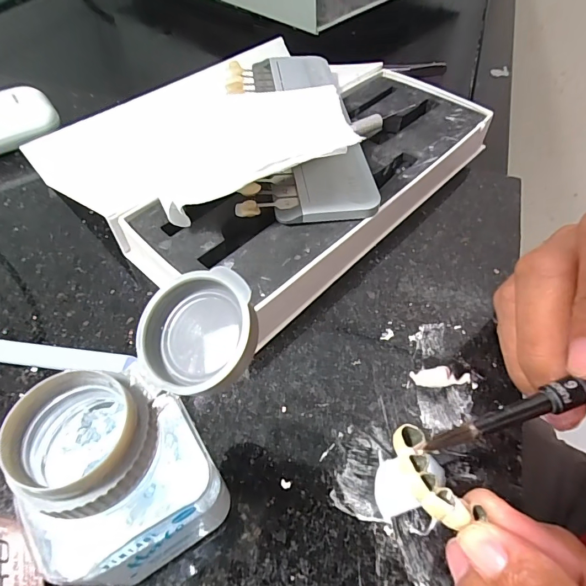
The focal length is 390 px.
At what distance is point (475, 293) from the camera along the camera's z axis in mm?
187

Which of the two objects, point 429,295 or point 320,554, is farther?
point 429,295

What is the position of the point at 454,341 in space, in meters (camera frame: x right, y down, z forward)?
(0.071, 0.021, 0.172)

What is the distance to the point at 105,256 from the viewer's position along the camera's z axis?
201mm

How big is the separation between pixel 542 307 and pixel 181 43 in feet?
1.648

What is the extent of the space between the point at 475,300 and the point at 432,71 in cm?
28.0

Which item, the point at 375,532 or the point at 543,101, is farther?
the point at 543,101

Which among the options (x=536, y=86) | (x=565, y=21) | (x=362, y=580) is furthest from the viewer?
(x=536, y=86)

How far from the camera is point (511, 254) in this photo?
202 millimetres

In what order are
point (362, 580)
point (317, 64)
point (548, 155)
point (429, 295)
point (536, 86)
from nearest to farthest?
1. point (362, 580)
2. point (429, 295)
3. point (317, 64)
4. point (536, 86)
5. point (548, 155)

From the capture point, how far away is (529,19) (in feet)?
2.288

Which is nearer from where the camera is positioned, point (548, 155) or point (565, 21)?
point (565, 21)

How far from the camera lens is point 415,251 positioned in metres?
0.203

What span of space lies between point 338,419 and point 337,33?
370 mm

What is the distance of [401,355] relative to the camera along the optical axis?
0.551 ft

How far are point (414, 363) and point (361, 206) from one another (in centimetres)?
7.3

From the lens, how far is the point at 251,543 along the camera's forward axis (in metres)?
0.126

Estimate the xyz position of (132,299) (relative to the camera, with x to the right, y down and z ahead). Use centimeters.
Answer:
(-7.5, 0.3, 18.4)

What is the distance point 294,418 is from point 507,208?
0.560 feet

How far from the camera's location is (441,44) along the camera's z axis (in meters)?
0.540

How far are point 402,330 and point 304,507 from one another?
8.3 centimetres

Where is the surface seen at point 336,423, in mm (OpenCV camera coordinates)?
(16, 50, 150)

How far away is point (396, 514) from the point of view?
13.1 centimetres
